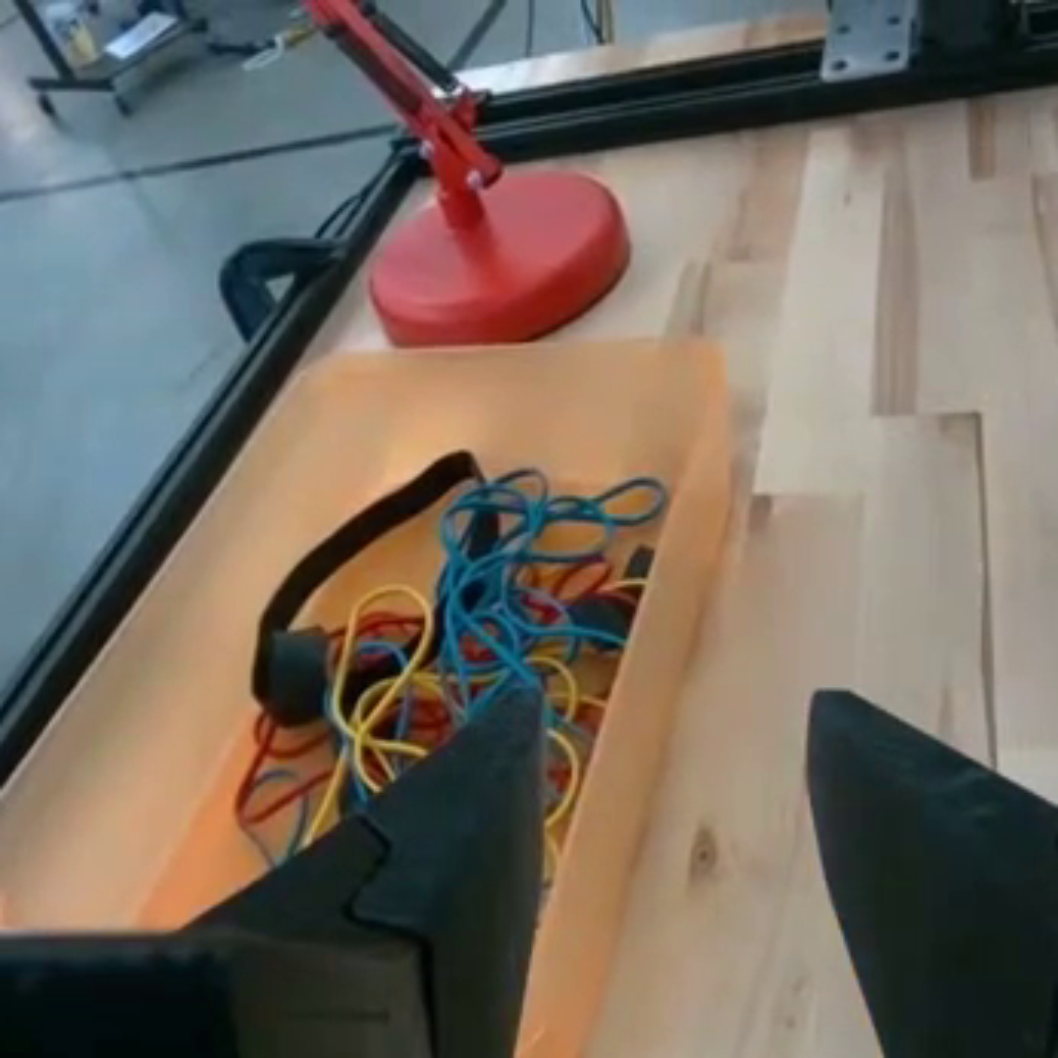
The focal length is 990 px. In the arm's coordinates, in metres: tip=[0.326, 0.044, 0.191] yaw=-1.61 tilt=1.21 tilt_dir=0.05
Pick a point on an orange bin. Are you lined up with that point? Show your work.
Orange bin: at (108, 845)
Going straight down, the gripper lands: below the image
Gap right in the image ≈ -0.218 m
Gap up in the image ≈ 0.118 m
Image right, in the arm's axes = (cos(yaw), sin(yaw)) = (cos(-1.61), sin(-1.61)) = (-0.039, -0.999)
Image up, in the arm's axes = (-sin(yaw), cos(yaw)) = (0.999, -0.039)
Move = gap right * image right + gap up * image up = -0.218 * (-0.039, -0.999) + 0.118 * (0.999, -0.039) = (0.126, 0.213) m
Goal = tip + move = (0.326, 0.044) + (0.126, 0.213) = (0.452, 0.257) m
Distance to move = sqrt(0.126^2 + 0.213^2) = 0.247 m
Lined up (within 0.02 m)? 0.247 >= 0.02, so no
